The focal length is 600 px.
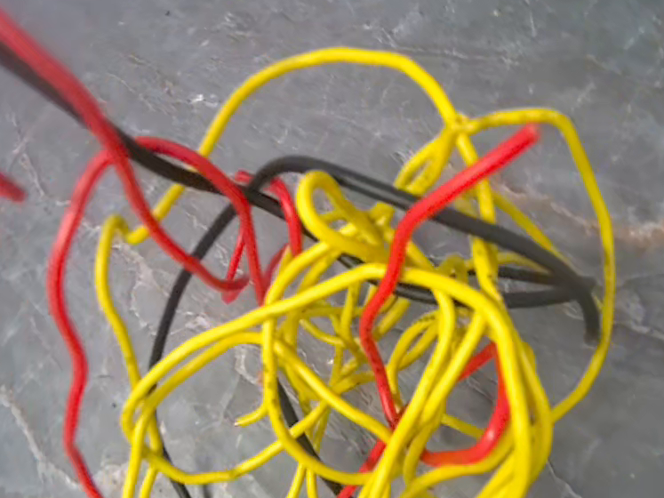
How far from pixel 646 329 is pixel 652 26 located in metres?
0.104

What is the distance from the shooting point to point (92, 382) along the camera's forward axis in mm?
231

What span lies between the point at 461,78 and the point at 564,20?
0.041m

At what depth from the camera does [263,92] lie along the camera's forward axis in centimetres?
26.1

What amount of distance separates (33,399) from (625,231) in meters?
0.224

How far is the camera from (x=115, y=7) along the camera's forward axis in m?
0.320

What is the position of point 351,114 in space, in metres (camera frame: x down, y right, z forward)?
(-0.048, 0.009, 0.241)

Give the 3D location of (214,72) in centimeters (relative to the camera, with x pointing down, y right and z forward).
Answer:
(-7.1, -5.0, 27.7)

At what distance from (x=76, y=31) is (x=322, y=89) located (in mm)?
151

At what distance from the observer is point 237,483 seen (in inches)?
7.60

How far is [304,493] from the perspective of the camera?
7.22 inches

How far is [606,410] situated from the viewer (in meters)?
0.164

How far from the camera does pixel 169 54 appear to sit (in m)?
0.292

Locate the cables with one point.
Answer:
(314,292)

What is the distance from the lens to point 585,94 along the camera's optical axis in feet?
0.685
